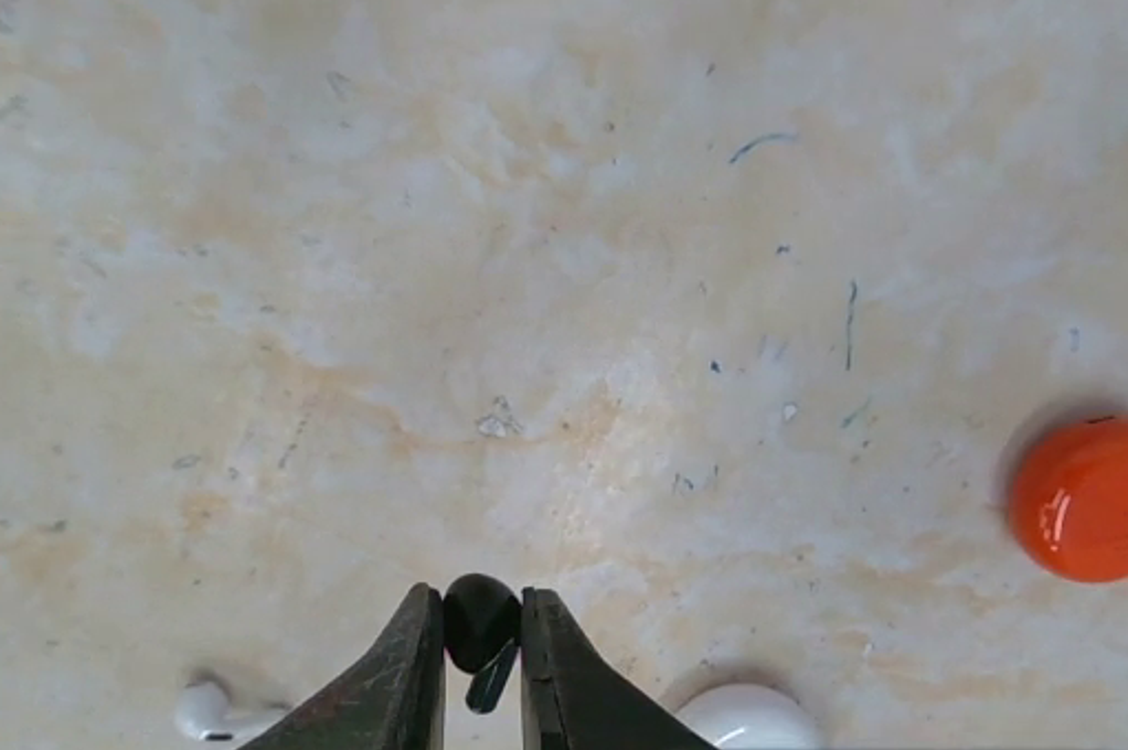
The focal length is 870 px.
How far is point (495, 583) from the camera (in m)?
0.147
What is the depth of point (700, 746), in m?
0.082
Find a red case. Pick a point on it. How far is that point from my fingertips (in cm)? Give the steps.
Where the fingertips would meet: at (492, 601), depth ≈ 14.9 cm
Red case: at (1102, 495), depth ≈ 23.8 cm
Forward = object depth - fingertip depth = 23.8 - 14.9 = 8.9 cm
Right of the fingertips ≈ 16.8 cm
Down from the fingertips ≈ -1.7 cm
Straight-line distance = sqrt(forward^2 + right^2 + down^2) = sqrt(8.9^2 + 16.8^2 + (-1.7)^2) = 19.1 cm
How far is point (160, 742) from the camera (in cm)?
26.8
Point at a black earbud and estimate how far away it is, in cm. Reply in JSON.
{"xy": [480, 605], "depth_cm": 14.4}
